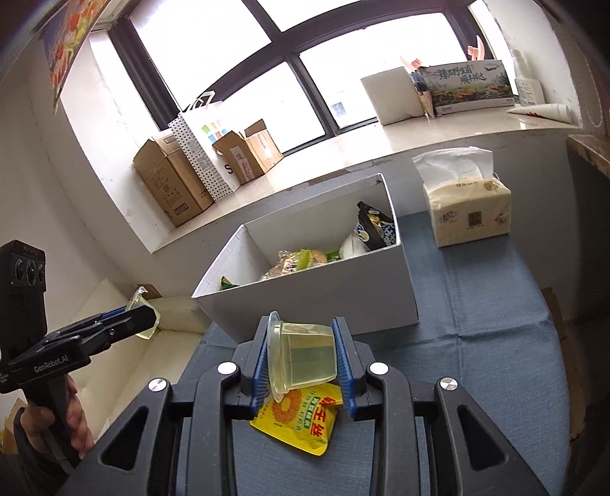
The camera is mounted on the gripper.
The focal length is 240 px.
If you measured straight from the spot at 341,237 to the blue cloth seen at 477,343 with a ruler, what would you get (centimetres)? Answer in JSON.
Answer:
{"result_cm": 29.3}
Depth reading at the yellow packet seen at 301,418 (centimetres)? Answer in JSON.
Answer:
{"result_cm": 20.7}
What is the depth value of the blue cloth seen at 477,343 (centimetres)? Answer in JSON.
Answer:
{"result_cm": 18.7}
Check which of the tissue pack seen at 467,214 and the spot at 406,358 is farther from the camera. Answer in JSON.
Answer:
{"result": "tissue pack seen at 467,214"}
Which has the lower depth value, the spot at 390,348 or the spot at 341,237? Answer in JSON.
Answer:
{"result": "spot at 390,348"}
whats closer to the camera the spot at 297,393 or the spot at 305,376
Answer in JSON.
Answer:
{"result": "spot at 305,376"}
Looking at this photo, what's the depth of the spot at 205,121 (centimetres)? Answer in JSON.
Answer:
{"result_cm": 76.7}
